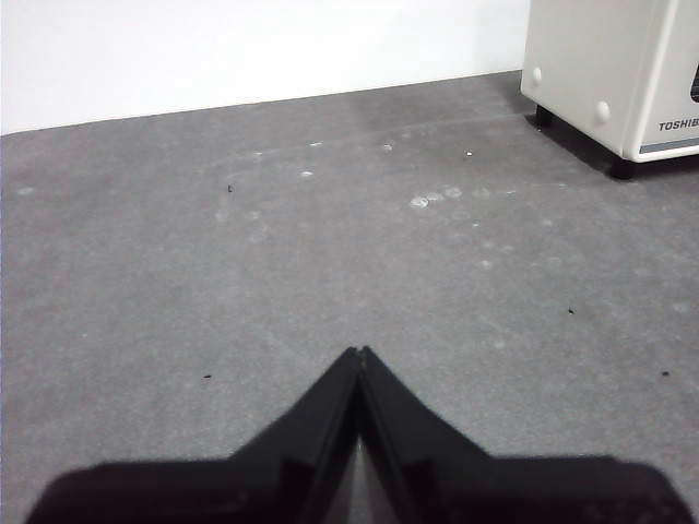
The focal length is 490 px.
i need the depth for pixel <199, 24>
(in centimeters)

63.9 centimeters or so.

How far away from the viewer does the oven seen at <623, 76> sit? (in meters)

Its depth is about 0.396 meters.

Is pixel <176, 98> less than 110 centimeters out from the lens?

Yep.

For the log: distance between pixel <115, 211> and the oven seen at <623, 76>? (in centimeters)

About 44.9 centimeters apart.

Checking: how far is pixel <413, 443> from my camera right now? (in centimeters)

Somewhere near 8.2 centimeters.

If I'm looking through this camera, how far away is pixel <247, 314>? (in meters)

Depth: 0.324 meters.

